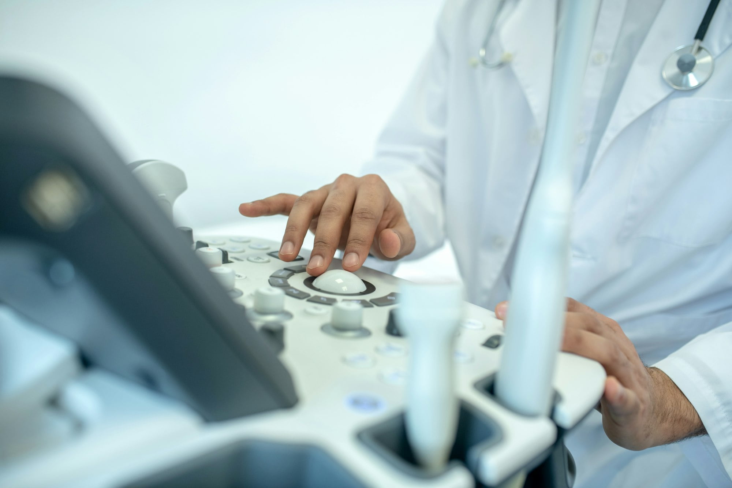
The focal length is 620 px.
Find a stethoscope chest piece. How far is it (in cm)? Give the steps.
Location: (688, 67)
Opposite edges: (664, 79), (711, 56)
Apparent span = sqrt((711 - 664)^2 + (79 - 56)^2) = 52 px
True span: about 4.4 cm
Depth = focal length * true span / apparent span = 620 * 4.4 / 52 = 52.5 cm
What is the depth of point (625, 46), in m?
0.58
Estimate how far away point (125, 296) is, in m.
0.21
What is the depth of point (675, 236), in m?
0.54
